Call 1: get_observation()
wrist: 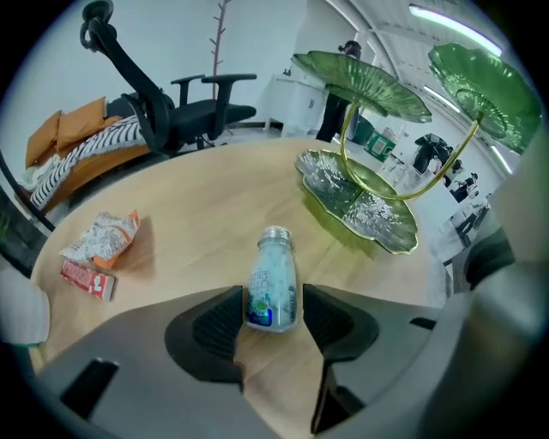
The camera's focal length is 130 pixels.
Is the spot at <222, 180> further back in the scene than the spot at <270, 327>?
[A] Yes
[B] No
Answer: A
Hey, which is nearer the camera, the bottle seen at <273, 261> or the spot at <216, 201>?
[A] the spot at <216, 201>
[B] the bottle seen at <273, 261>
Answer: B
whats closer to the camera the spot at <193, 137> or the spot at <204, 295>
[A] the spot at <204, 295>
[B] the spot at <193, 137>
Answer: A
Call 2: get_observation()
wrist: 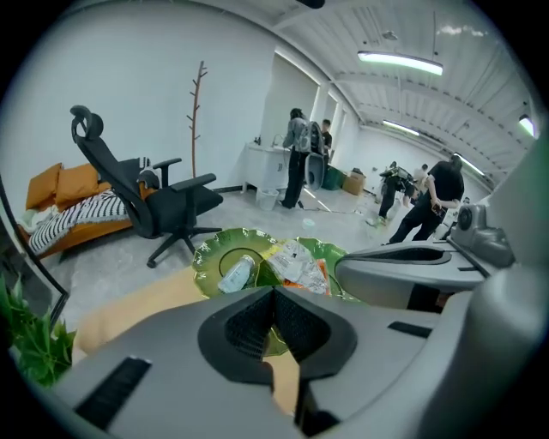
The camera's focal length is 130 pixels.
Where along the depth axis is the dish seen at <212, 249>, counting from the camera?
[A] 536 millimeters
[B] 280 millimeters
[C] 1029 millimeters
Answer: B
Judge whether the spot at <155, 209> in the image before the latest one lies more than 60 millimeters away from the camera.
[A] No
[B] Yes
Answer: B
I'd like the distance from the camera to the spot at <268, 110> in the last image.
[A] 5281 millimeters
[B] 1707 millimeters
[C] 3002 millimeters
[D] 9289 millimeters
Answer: B
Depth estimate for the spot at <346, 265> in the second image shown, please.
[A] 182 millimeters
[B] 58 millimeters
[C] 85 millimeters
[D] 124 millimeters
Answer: C
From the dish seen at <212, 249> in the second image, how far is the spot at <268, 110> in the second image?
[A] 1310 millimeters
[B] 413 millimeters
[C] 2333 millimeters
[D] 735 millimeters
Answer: C
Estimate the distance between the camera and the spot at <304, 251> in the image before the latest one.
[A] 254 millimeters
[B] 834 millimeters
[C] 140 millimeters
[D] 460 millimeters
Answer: C
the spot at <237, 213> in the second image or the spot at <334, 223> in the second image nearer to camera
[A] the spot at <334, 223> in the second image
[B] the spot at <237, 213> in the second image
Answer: B
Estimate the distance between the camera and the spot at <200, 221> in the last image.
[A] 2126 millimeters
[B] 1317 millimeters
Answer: B
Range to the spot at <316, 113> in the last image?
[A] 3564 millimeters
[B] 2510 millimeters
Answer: B
